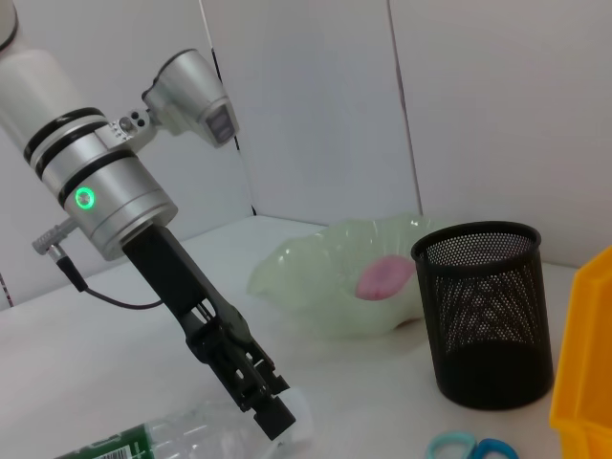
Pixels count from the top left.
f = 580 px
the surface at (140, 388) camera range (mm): 494
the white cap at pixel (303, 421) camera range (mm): 401
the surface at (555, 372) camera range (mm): 398
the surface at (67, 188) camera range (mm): 337
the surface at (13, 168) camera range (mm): 788
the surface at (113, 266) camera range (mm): 875
